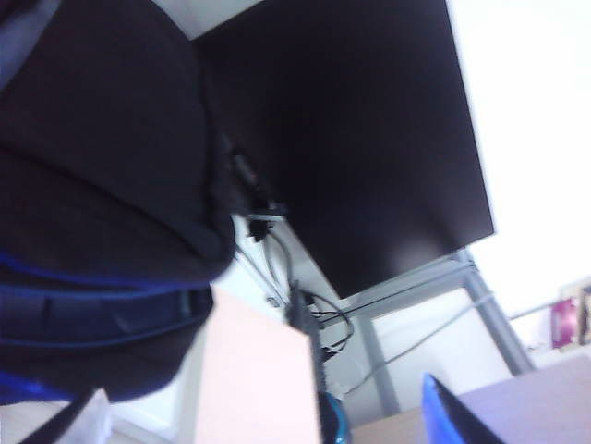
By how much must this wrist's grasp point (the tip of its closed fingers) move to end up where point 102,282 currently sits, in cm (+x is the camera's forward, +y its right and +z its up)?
(6.4, -6.7, 1.6)

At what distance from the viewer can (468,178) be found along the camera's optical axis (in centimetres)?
64.8

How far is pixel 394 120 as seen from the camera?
56.6 centimetres

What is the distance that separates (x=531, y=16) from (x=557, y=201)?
0.427 meters

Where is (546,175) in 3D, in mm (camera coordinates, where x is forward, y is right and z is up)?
(838, 482, 95)

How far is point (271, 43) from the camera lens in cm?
48.3

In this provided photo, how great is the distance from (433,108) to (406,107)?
0.123 ft

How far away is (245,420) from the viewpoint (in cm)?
43.6

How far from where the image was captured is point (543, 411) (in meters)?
0.647

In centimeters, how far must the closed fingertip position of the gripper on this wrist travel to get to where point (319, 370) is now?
65.2

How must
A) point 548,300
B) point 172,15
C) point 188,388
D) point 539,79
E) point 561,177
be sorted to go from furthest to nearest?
point 548,300 → point 561,177 → point 539,79 → point 172,15 → point 188,388

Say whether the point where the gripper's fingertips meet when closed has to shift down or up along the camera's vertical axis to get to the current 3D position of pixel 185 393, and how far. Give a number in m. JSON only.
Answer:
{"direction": "down", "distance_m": 0.118}

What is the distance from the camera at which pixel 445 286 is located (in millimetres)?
962

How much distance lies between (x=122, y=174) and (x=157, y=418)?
0.238m

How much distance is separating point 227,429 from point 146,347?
7.82 inches

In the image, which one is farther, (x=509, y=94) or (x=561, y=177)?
(x=561, y=177)

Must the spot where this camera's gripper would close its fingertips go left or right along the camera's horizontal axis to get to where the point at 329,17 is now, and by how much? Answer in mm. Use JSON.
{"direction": "right", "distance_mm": 38}

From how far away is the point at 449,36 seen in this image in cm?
50.1

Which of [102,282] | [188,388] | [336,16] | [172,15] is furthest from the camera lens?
[172,15]

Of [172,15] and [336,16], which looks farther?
[172,15]

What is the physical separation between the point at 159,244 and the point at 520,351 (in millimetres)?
828

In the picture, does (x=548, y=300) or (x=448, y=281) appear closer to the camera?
(x=448, y=281)

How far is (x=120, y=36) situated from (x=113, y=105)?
69 millimetres

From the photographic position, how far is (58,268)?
14.4 centimetres

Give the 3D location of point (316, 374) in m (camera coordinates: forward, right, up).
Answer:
(0.691, 0.021, -0.248)

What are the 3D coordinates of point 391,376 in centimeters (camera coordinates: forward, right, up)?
(88.7, 18.7, -32.4)

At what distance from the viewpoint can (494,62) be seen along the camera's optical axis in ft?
2.162
